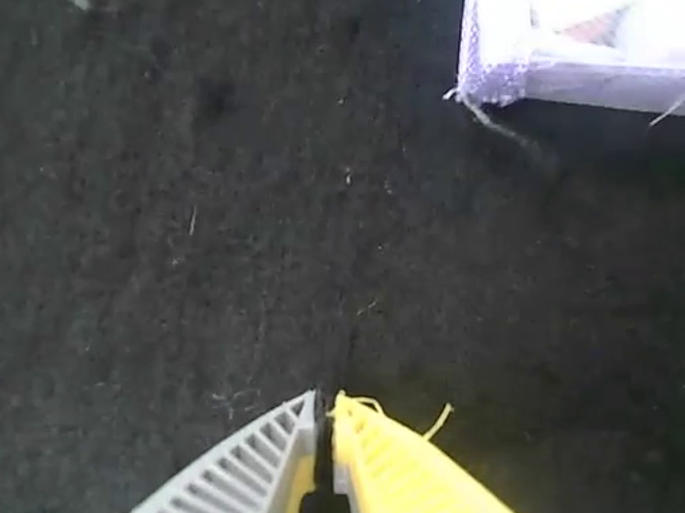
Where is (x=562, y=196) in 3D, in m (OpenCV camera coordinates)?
(0.052, -0.014, 0.145)

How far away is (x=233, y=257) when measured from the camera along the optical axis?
0.142 meters

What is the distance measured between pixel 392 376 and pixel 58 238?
83 mm

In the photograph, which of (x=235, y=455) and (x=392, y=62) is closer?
(x=235, y=455)

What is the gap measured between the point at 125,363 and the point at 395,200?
72mm

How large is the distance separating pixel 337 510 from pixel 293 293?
4.8cm

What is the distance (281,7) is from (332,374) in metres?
0.089

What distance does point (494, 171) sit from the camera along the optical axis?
145 mm

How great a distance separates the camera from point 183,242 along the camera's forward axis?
0.466 ft

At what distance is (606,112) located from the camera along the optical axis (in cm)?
14.7

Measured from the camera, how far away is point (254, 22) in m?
0.149

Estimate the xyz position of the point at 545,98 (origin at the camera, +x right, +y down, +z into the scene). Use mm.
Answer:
(47, -37, 142)

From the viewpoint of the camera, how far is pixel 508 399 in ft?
0.452

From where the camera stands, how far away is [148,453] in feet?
0.441

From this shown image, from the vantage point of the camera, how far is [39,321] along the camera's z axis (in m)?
0.139

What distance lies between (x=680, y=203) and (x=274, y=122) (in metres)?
0.098

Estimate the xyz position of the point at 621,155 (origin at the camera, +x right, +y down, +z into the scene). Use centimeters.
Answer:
(6.7, -2.4, 14.6)

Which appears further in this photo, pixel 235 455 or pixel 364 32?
pixel 364 32

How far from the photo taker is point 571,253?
5.64 inches

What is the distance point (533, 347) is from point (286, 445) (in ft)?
0.207
